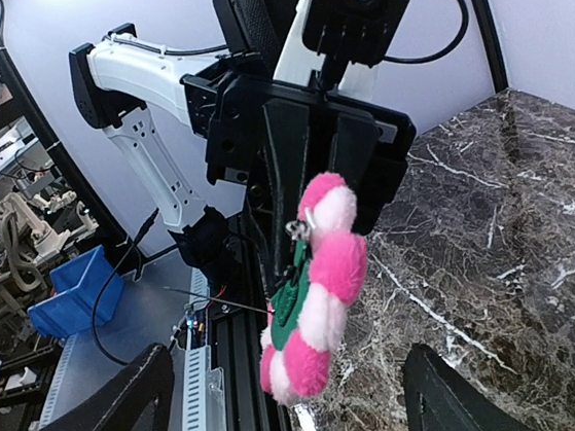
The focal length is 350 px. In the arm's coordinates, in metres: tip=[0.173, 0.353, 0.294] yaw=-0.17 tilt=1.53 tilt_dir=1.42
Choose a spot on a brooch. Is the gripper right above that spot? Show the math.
Brooch: pixel (316, 300)
Going straight down, the gripper lands at: (290, 364)
Error right in the image ≈ 0.016 m
Error up in the image ≈ 0.001 m
Image right, in the arm's axes = (cos(yaw), sin(yaw)) = (cos(-0.17), sin(-0.17)) = (0.986, -0.169)
Image up, in the arm's axes = (-sin(yaw), cos(yaw)) = (0.169, 0.986)
Move = error right · image right + error up · image up = 0.016 · (0.986, -0.169) + 0.001 · (0.169, 0.986) = (0.016, -0.002) m
Goal = tip + move = (0.173, 0.353) + (0.016, -0.002) = (0.189, 0.351) m
Length of the move = √(0.016² + (-0.002)²) = 0.016 m
Lined up (within 0.02 m)? 0.016 < 0.02, so yes
